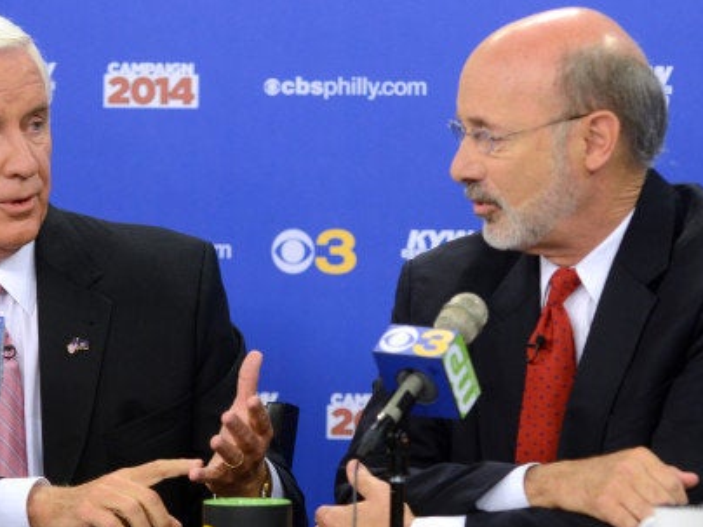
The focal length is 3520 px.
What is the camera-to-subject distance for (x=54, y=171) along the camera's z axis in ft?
32.8

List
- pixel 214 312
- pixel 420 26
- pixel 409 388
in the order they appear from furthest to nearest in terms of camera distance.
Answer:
1. pixel 420 26
2. pixel 214 312
3. pixel 409 388

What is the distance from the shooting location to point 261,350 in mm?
9888

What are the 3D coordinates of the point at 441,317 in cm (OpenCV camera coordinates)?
(14, 9, 567)

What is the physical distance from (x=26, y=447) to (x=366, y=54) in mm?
2678

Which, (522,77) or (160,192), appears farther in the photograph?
(160,192)

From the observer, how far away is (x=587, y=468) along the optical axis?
21.4 ft

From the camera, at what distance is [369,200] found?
9862 millimetres

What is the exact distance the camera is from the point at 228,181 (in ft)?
32.6

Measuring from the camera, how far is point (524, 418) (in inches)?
288

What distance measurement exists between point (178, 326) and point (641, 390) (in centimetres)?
120

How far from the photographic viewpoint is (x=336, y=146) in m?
9.89

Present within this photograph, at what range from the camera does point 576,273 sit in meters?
7.40

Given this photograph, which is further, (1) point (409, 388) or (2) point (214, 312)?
(2) point (214, 312)

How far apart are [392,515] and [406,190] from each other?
459cm

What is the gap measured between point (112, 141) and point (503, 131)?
2.82 m

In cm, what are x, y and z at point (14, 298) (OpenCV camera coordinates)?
(-73, 8, 761)

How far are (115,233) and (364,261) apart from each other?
1.97 m

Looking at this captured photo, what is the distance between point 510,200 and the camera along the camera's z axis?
7386mm

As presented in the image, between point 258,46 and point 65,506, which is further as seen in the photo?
point 258,46

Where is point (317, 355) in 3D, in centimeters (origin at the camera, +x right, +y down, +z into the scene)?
(-10, 26, 989)

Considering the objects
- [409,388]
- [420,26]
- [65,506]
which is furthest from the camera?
[420,26]

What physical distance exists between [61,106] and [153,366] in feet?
8.18
